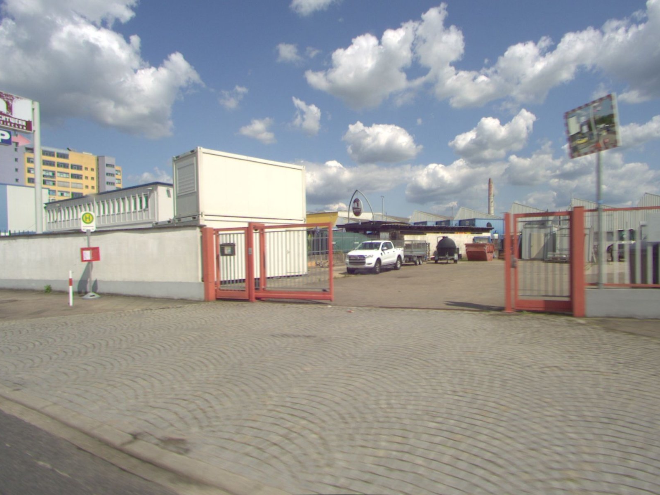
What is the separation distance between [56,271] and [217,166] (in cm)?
721

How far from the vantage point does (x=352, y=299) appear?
37.6ft

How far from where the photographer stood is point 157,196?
134 ft

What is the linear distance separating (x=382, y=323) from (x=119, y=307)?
7.53 meters

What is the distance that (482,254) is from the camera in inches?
1314

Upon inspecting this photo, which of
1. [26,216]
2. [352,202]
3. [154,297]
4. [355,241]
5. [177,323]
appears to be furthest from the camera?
[26,216]

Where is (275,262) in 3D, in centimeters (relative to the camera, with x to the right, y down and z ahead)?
(-268, 71, 2016)

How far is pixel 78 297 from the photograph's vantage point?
13.3m

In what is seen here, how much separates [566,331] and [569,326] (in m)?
0.55

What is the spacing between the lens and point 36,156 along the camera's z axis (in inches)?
630

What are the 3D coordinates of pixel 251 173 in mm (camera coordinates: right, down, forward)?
(-3685, -3390, 19340)

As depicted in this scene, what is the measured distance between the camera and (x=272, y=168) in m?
20.2

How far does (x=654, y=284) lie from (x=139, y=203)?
4403 cm

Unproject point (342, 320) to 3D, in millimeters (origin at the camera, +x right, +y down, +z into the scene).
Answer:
(261, 1478, 8520)

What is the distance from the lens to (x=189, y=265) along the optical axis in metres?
11.9

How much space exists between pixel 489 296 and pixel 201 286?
327 inches

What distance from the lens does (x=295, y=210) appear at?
2120 centimetres

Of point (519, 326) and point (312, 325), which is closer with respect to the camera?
point (519, 326)

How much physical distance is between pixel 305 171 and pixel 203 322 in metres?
14.3

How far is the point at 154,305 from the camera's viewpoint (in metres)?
11.5

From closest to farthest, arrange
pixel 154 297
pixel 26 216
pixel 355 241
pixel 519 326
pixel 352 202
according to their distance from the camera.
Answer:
pixel 519 326, pixel 154 297, pixel 355 241, pixel 352 202, pixel 26 216

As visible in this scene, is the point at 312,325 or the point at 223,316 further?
the point at 223,316

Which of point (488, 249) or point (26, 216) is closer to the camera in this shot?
point (488, 249)
